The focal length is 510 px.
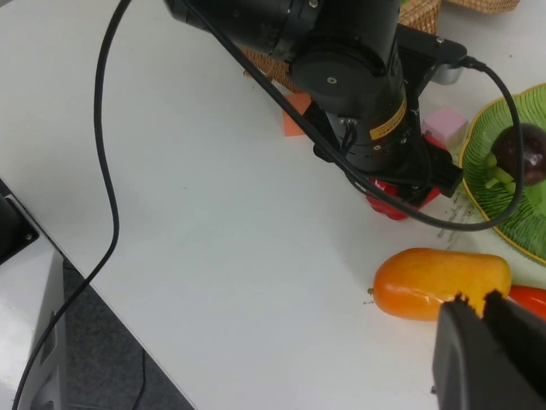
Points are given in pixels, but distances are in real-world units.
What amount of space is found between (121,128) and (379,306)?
409 millimetres

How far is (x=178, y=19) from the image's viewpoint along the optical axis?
0.302 metres

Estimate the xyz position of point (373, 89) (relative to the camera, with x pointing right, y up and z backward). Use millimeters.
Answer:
(59, 67, -303)

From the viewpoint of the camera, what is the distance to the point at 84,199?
606 millimetres

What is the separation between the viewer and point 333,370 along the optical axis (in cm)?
45.2

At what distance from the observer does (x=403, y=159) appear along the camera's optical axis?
0.397 m

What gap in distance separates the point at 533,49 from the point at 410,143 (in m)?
0.390

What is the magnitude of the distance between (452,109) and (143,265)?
372 mm

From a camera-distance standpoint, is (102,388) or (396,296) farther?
(102,388)

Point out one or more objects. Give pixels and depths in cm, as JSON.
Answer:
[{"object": "mango", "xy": [432, 279], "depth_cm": 43.2}, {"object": "mangosteen", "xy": [527, 154], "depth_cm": 49.4}]

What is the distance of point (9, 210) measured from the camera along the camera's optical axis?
556 millimetres

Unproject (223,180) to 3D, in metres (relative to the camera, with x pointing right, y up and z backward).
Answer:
(-0.057, 0.028, -0.597)

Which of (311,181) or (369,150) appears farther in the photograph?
(311,181)

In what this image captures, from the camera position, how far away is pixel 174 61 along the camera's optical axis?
73.9 centimetres

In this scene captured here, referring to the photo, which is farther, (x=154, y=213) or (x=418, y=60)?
(x=154, y=213)

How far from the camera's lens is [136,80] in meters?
0.725

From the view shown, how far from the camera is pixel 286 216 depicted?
0.556 m

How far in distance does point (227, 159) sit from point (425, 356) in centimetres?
31.2
